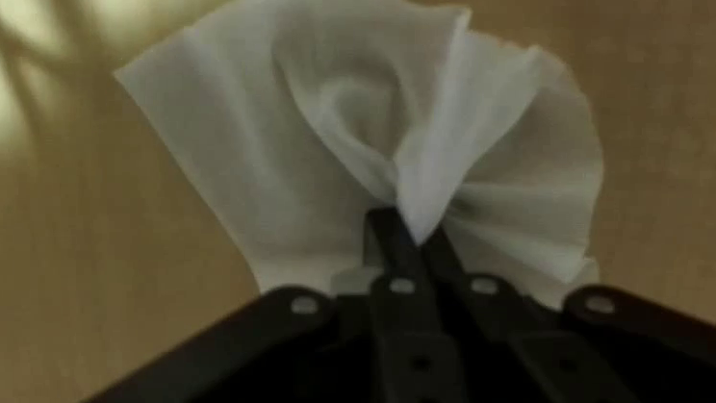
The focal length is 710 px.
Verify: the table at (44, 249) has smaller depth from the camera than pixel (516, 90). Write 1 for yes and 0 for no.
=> 0
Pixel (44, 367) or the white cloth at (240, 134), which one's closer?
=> white cloth at (240, 134)
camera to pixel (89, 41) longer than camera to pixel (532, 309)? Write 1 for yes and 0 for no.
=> 1
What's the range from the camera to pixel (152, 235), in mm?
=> 185
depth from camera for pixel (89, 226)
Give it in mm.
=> 187
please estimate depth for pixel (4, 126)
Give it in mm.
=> 174
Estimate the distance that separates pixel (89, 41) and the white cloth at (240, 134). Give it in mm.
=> 41
